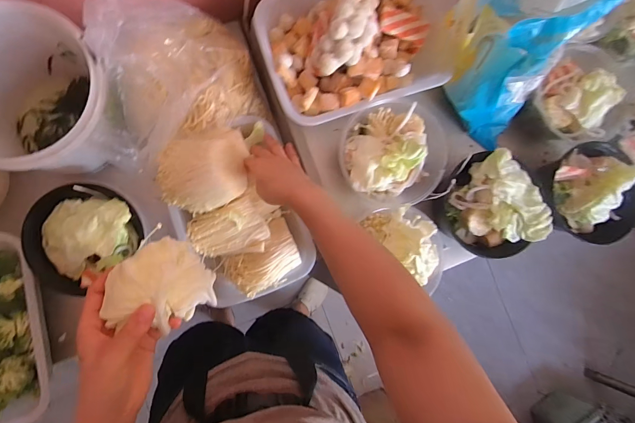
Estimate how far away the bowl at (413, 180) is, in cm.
52.2
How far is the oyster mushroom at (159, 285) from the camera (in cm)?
33.8
